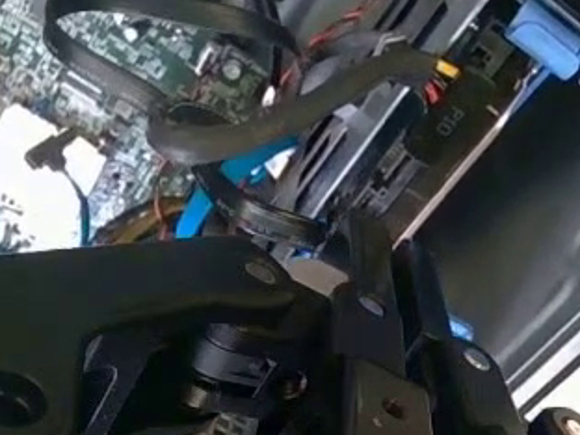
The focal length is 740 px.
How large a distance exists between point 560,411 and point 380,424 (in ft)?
0.14

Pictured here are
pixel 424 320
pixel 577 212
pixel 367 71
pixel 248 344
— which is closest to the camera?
pixel 248 344

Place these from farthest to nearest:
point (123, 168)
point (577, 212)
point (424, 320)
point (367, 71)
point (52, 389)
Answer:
point (123, 168)
point (577, 212)
point (367, 71)
point (424, 320)
point (52, 389)

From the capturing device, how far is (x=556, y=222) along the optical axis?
21.8 cm

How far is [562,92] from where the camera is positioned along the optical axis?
0.26 m

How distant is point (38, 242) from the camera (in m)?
0.35

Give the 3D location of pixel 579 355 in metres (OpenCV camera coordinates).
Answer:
(0.073, 0.035, 0.178)

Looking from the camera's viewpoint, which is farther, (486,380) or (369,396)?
(486,380)

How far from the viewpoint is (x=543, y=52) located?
0.503ft

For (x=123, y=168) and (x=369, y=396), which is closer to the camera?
(x=369, y=396)

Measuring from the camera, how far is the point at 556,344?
0.595ft

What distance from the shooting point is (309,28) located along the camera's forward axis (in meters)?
0.30

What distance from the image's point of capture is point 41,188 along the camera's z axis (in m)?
0.34

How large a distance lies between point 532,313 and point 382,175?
6.2 cm

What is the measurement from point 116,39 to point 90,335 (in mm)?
242

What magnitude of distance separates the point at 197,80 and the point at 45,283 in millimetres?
231

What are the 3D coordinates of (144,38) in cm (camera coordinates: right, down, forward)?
(-5.7, -7.0, 30.6)

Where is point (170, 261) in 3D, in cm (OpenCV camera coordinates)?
(-1.7, 0.6, 10.5)

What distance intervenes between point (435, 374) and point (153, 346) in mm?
48

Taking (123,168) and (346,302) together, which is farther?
(123,168)

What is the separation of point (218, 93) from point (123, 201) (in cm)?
6.7

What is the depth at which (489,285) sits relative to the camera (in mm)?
232

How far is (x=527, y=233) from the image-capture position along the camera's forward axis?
0.757 ft
